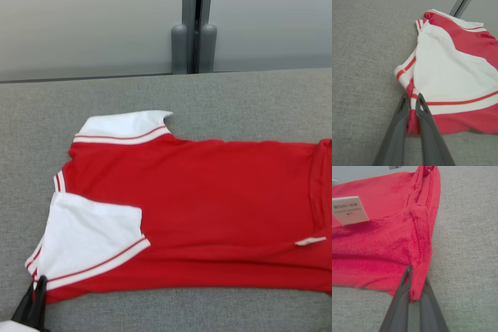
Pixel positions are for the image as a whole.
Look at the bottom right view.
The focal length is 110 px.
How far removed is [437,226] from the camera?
13.3cm

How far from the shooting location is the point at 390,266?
11.2 cm

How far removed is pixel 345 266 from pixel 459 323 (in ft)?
0.399

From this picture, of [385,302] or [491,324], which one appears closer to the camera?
[491,324]

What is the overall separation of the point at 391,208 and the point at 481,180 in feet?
0.463

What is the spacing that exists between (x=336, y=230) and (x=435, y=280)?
126mm

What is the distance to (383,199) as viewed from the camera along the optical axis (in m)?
0.181

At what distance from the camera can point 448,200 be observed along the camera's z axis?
159 mm

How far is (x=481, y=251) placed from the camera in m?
0.108

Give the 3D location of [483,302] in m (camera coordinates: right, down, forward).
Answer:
(0.053, 0.041, 0.085)

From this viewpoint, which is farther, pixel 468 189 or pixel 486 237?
pixel 468 189

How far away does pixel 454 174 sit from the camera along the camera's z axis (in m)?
0.206

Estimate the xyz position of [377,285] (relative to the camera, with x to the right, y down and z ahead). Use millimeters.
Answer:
(-35, 34, 103)

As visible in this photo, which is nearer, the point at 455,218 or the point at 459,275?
the point at 459,275

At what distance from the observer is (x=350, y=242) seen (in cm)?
12.7

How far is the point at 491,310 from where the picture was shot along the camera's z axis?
8.1cm

